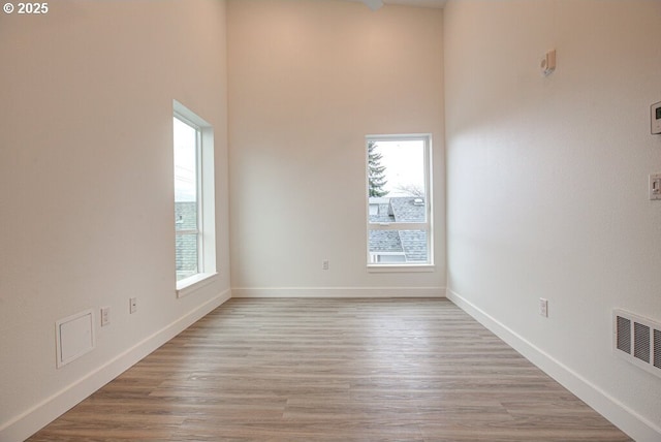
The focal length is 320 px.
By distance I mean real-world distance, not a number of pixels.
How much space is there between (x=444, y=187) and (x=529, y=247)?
1990mm

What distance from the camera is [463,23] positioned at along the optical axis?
11.3ft

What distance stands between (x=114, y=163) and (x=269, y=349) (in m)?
1.72

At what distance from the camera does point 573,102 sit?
1.83m

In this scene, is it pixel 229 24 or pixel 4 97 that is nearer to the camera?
pixel 4 97

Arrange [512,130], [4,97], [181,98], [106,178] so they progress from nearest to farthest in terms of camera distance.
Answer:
[4,97]
[106,178]
[512,130]
[181,98]

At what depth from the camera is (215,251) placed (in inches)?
148

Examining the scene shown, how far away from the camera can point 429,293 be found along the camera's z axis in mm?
4168

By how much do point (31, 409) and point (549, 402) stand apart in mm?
2632

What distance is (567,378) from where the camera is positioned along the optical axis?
189 centimetres

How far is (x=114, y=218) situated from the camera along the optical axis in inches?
82.6

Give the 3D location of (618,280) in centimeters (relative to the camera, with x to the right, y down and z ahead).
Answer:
(139, 29, 154)

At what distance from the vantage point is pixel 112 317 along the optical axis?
2.07m

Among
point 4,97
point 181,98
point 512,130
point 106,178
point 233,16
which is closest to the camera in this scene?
point 4,97

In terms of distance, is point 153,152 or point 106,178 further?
point 153,152

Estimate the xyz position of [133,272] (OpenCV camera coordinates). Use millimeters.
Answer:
(-1411, 367, 2297)

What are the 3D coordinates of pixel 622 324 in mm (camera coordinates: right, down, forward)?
(1382, 492, 1517)

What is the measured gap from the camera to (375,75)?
416 cm

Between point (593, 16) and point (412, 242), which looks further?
point (412, 242)

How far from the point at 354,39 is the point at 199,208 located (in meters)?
2.91

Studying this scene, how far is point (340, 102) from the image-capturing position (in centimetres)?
417

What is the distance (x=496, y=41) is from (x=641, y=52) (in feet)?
4.94

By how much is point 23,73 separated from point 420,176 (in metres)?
3.88
